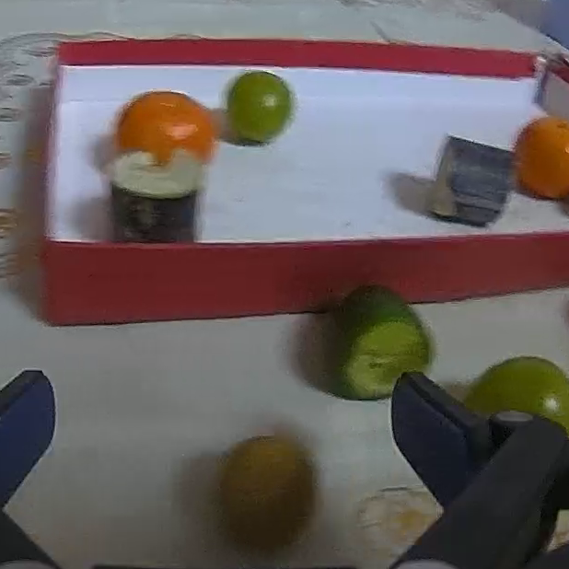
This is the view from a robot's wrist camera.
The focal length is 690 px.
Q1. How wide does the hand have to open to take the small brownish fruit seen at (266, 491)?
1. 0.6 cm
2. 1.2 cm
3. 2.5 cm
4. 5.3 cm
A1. 3

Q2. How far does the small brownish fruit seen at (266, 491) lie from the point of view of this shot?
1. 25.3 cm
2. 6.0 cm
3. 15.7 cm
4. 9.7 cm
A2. 3

